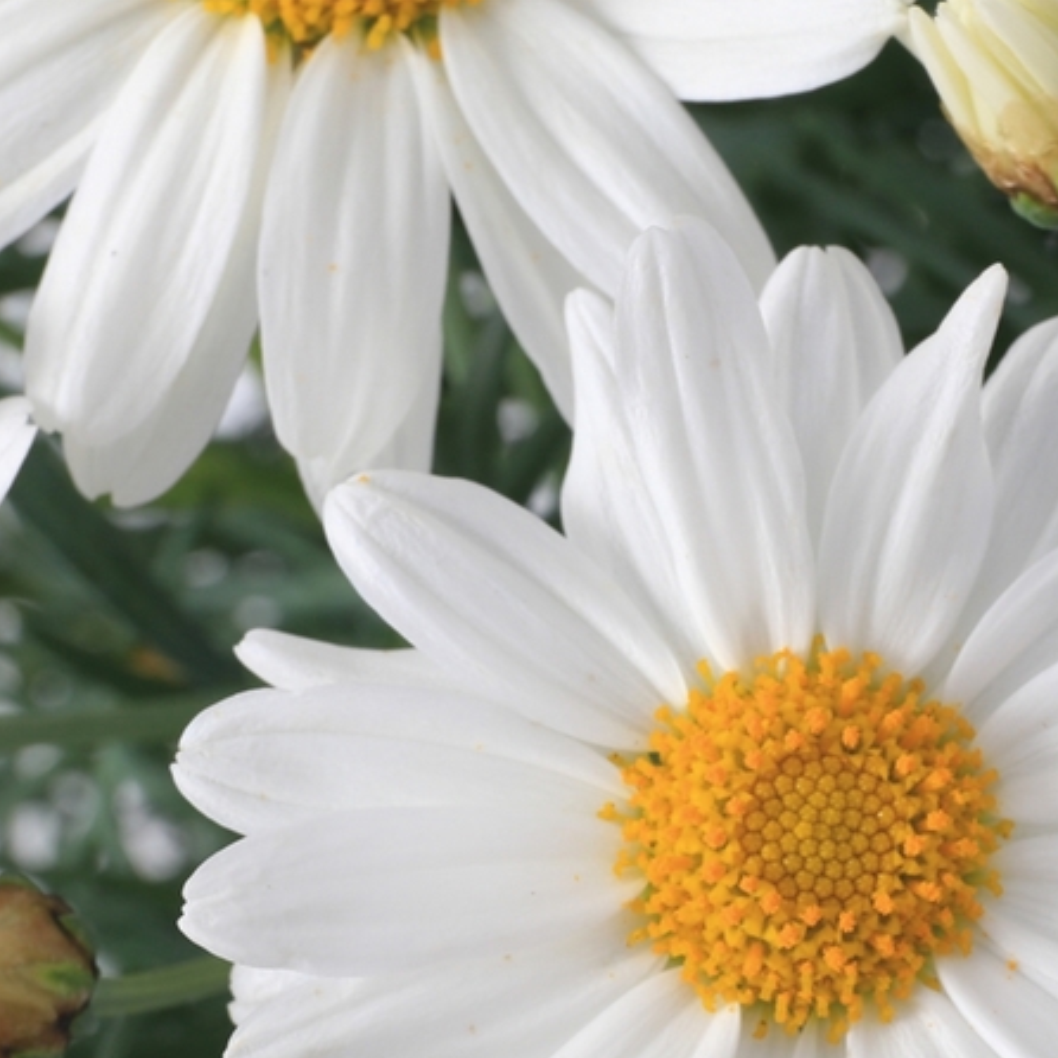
Question: What's the distance from my viewpoint to the white petal near [349, 257]?
1. 5.7 centimeters 2. 26.6 centimeters 3. 12.3 centimeters 4. 57.5 centimeters
Answer: 3. 12.3 centimeters

Question: Tell me the distance from the viewpoint to the white daisy flower near [814, 852].
1. 5.5 centimeters 2. 17.4 centimeters 3. 8.1 centimeters 4. 11.9 centimeters
Answer: 4. 11.9 centimeters

Question: How far is the yellow disc floret near [810, 836] from where the picture was taken?
1. 11.9 centimeters 2. 8.2 centimeters
Answer: 1. 11.9 centimeters

Question: How far is the point at [273, 897] from where the picture was taken?
1. 5.8 centimeters 2. 10.9 centimeters
Answer: 2. 10.9 centimeters

Question: Kindly provide the distance between the yellow disc floret near [810, 836] and the white petal near [349, 257].
Answer: 3.1 centimeters.

Question: How far from the camera would you say the point at [60, 995] is?
1. 29.0 centimeters 2. 18.3 centimeters 3. 11.5 centimeters
Answer: 3. 11.5 centimeters

